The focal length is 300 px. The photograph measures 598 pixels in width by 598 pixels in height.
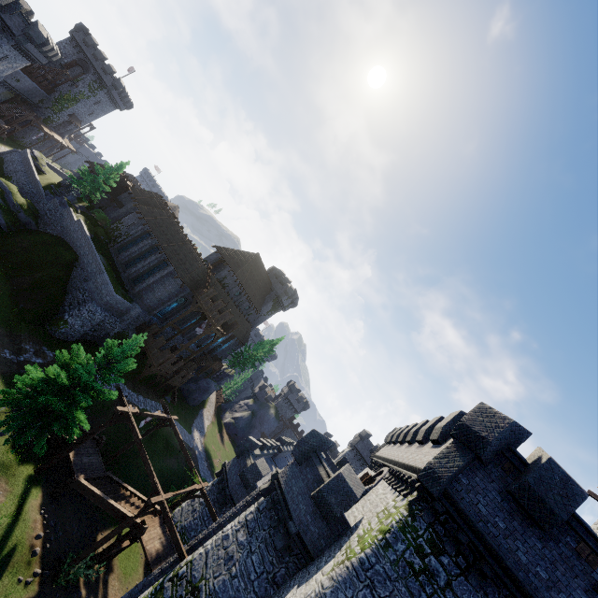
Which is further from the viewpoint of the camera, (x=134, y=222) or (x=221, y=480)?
(x=134, y=222)

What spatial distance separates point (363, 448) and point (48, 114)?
88.2m

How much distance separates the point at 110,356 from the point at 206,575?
512 inches

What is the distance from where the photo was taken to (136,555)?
2402 centimetres

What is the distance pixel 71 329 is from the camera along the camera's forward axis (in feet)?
96.3

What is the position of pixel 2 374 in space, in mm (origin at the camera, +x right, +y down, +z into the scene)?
(-21782, 5523, 21953)

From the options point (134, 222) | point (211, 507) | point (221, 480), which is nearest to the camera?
point (211, 507)

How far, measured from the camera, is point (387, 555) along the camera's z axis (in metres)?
10.1

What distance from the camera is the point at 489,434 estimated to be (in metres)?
10.6

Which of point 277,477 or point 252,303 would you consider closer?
point 277,477

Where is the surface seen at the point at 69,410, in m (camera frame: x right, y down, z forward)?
(-13.35, 6.50, 17.41)

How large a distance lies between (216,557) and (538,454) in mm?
15434

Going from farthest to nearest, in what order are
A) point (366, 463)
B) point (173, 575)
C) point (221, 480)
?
point (366, 463) → point (221, 480) → point (173, 575)

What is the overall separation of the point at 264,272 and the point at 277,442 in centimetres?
2967

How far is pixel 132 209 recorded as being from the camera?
47.3 metres

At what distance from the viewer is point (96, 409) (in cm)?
2709

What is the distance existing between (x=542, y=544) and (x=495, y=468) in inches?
87.9

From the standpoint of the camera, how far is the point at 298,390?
239ft

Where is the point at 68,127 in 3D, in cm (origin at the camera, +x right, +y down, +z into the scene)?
(-5021, -3738, 6519)

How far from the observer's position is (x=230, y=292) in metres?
49.7

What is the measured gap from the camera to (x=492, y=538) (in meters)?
9.63

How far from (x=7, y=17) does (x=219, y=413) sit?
6797 cm

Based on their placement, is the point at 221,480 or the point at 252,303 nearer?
the point at 221,480
